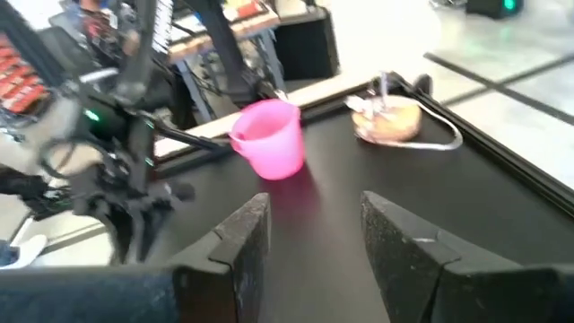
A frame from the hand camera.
In this picture, how far from the camera is the spot at pixel (320, 66)? I need it in inches. No need to be exact. Leave out the unit.
=> 106
Less than 10 inches from the camera: is that where the spot at pixel (434, 128) is? Yes or no?
=> No.
In this photo, does the spot at pixel (346, 56) lie less than 90 inches from the point the shot was taken from? Yes or no?
=> No.
Please report the distance between the lens and the spot at pixel (473, 144). I need it in inches. No need to be exact. Leave out the unit.
=> 21
What is the Euclidean distance between the spot at pixel (346, 56) and the spot at pixel (434, 128)? I need it in inches. No need to be exact. Leave out the unit.
=> 105
In the actual world, the spot at pixel (348, 14) is how far from the spot at pixel (320, 66)? I need it in inches. No need to be exact. Leave out the unit.
=> 76
I need to know which is nearer the camera, the spot at pixel (373, 152) or the spot at pixel (348, 14).
=> spot at pixel (373, 152)
Could you estimate how far the spot at pixel (377, 132) is from the camera? I need it in inches. No need to be exact. Leave out the unit.
=> 23
